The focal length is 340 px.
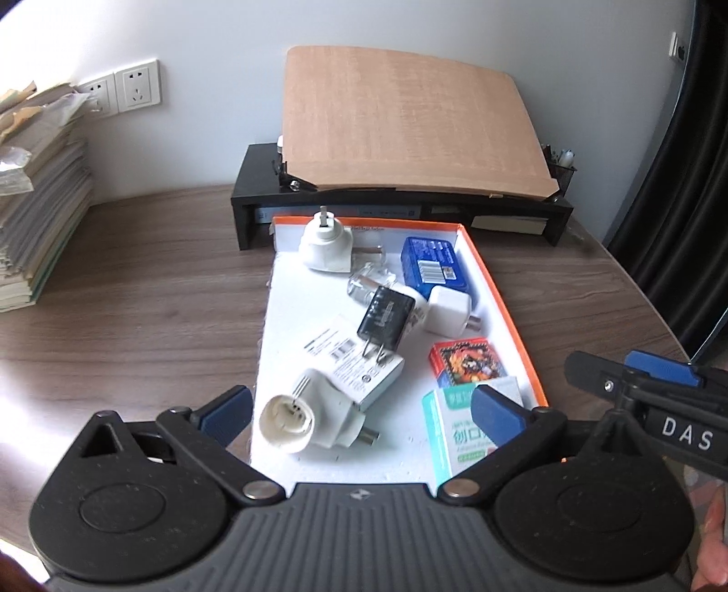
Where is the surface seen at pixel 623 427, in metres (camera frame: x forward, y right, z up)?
(0.073, 0.076, -0.034)

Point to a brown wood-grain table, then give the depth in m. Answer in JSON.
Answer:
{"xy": [137, 296], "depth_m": 0.333}

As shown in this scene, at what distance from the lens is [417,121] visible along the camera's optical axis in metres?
0.40

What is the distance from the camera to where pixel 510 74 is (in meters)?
0.46

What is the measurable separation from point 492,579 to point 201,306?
13.99 inches

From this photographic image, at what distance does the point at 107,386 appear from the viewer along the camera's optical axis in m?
0.25

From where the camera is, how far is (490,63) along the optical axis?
0.45 metres

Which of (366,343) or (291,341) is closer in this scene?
(366,343)

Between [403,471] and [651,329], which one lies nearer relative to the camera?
[403,471]

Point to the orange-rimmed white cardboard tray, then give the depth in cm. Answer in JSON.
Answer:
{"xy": [491, 313], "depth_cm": 32.1}

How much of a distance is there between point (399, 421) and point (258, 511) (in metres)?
0.22

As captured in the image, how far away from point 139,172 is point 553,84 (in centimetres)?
79.8

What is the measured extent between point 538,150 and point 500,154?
8.3 cm

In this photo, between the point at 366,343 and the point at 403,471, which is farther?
the point at 366,343

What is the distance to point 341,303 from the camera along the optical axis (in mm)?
349

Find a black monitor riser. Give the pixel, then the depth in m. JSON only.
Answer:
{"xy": [255, 201], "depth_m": 0.357}

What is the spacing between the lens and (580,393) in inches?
11.58

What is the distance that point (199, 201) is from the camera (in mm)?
485

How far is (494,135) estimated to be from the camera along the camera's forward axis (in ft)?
1.38

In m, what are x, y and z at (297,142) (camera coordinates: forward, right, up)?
(0.368, -0.080, 0.203)
